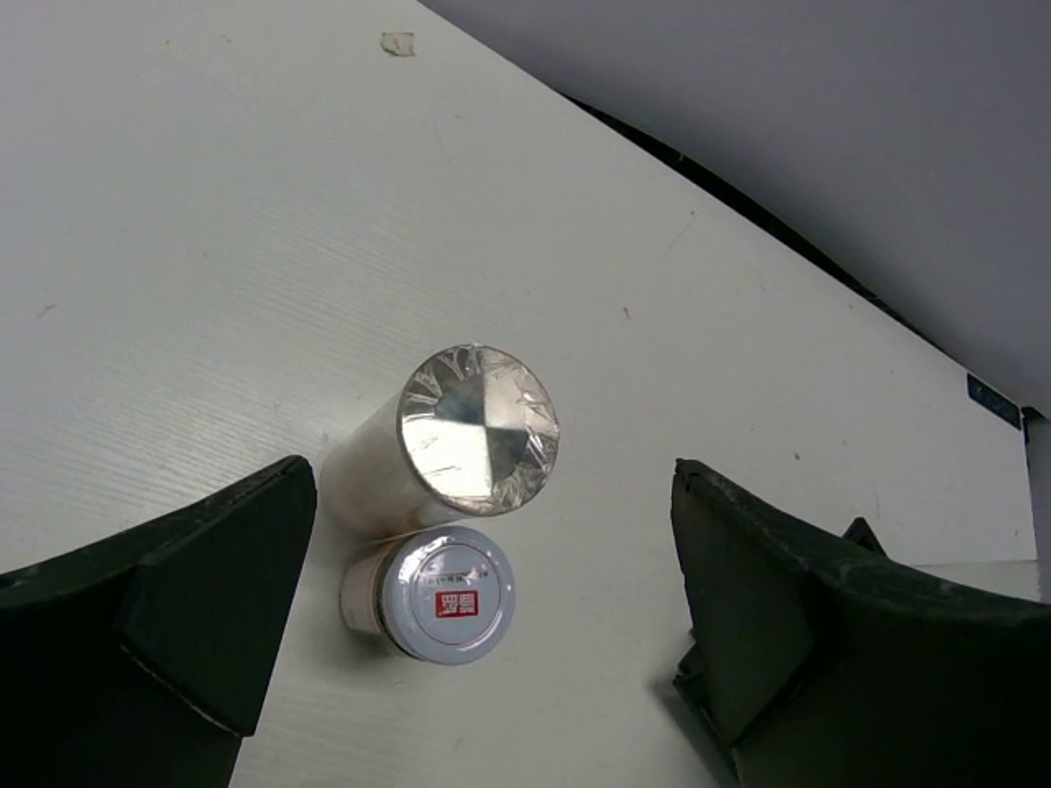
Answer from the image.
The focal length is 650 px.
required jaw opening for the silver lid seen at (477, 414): 2.7 inches.
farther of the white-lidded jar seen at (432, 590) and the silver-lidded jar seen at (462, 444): The white-lidded jar.
